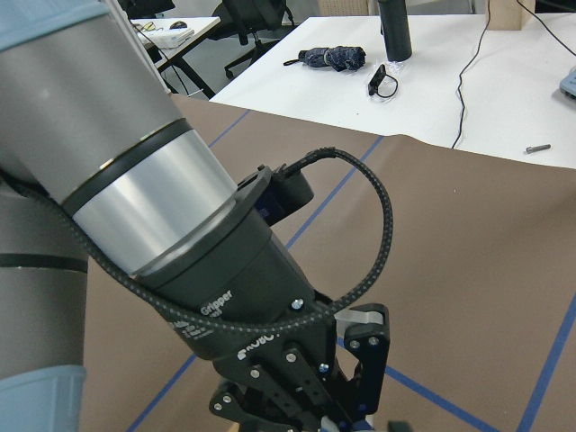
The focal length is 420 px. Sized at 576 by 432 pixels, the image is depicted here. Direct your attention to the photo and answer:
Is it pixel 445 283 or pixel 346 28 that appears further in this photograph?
pixel 346 28

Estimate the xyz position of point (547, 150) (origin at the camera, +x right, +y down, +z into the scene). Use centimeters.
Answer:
(50.1, -12.4, 80.5)

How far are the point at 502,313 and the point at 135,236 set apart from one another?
0.478 meters

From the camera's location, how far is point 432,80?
1101 millimetres

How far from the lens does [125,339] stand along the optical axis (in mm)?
691

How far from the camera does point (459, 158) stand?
2.372 feet

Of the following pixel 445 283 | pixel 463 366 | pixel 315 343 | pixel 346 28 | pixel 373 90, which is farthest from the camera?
pixel 346 28

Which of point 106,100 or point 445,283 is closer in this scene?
point 106,100

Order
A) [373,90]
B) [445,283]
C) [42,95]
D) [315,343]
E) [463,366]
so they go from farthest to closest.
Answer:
1. [373,90]
2. [445,283]
3. [463,366]
4. [315,343]
5. [42,95]

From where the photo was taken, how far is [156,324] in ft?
2.267

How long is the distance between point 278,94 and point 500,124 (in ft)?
2.236

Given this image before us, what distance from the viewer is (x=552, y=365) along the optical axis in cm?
45.7

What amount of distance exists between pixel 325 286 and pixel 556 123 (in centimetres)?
61.3

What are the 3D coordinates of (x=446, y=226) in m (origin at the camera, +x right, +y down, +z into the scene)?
(0.240, 0.018, 0.634)

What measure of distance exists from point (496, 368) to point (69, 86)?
49.9 centimetres

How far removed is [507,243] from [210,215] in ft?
1.677

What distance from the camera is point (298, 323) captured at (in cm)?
20.5

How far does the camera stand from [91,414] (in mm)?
614

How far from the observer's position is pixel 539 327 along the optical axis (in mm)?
489

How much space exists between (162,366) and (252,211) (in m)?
0.504

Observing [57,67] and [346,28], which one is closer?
[57,67]

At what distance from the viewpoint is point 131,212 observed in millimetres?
194

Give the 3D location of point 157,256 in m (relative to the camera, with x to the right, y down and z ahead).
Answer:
(-0.062, 0.020, 0.198)
